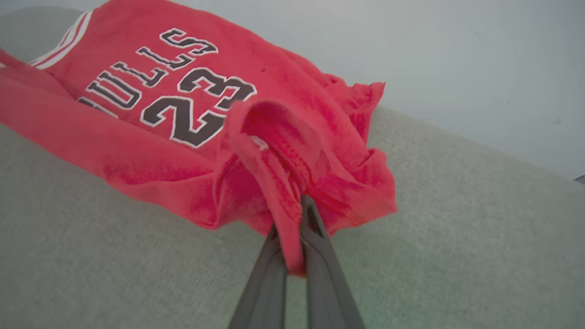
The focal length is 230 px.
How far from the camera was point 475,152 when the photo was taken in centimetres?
21.7

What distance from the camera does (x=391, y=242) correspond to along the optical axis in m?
0.167

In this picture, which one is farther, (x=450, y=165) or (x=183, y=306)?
(x=450, y=165)

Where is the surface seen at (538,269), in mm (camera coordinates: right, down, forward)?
(190, 81, 163)

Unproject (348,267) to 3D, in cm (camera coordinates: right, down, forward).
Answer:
(3.9, 7.2, 15.7)

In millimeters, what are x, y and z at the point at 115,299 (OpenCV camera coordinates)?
(-116, 89, 144)

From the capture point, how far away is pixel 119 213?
0.563 ft

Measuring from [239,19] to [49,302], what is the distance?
38.6 cm

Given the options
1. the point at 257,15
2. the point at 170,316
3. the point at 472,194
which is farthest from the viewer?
the point at 257,15

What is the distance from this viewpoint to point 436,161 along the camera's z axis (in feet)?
0.683

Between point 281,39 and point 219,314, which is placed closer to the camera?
point 219,314

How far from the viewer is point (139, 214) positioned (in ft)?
0.562

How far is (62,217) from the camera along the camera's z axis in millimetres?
170

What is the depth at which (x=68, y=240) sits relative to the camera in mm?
162

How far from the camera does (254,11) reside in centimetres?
33.1

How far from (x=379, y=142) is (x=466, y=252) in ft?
0.362

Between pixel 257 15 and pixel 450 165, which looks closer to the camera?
pixel 450 165

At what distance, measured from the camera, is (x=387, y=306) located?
0.147 metres

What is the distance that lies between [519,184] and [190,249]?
0.952ft

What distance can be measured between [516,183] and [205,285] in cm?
28.0

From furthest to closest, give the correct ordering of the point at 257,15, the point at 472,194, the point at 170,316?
the point at 257,15
the point at 472,194
the point at 170,316

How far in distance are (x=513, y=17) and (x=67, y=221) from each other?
465mm

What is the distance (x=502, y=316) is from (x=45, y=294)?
0.316 meters
